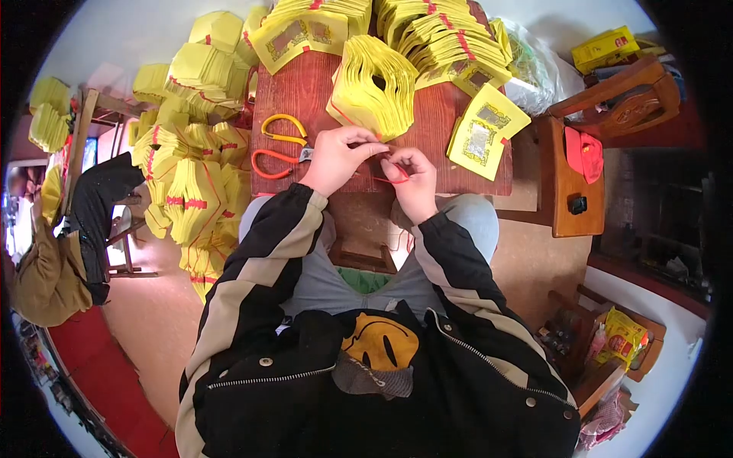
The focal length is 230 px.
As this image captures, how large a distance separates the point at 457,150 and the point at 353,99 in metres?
0.267

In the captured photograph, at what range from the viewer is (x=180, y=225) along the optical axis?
0.401 m

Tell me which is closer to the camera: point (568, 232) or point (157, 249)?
point (568, 232)

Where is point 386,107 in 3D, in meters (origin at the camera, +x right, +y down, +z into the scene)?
(0.041, -0.190, 0.323)

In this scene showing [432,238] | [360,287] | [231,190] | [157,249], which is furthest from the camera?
[157,249]

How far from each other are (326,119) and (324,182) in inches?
6.86

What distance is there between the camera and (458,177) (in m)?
0.477

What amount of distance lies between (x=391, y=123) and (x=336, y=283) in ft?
1.077

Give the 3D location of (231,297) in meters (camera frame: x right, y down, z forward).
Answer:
(-0.173, 0.089, 0.271)

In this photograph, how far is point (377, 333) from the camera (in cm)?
31.2

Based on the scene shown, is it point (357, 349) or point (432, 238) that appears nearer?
point (357, 349)

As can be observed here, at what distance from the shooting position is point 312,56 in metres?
0.405

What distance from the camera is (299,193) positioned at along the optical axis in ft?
1.107

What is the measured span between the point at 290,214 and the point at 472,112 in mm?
435

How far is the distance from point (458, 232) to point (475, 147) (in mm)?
238

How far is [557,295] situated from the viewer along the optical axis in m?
1.030

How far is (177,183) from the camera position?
385mm

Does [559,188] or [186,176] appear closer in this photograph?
[186,176]

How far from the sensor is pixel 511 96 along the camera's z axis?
56.0cm

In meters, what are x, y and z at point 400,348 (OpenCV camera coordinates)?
(0.050, 0.145, 0.259)

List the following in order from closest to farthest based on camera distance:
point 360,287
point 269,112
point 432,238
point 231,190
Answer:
1. point 432,238
2. point 269,112
3. point 231,190
4. point 360,287

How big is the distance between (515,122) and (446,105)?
0.163m

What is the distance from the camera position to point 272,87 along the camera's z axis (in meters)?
0.412
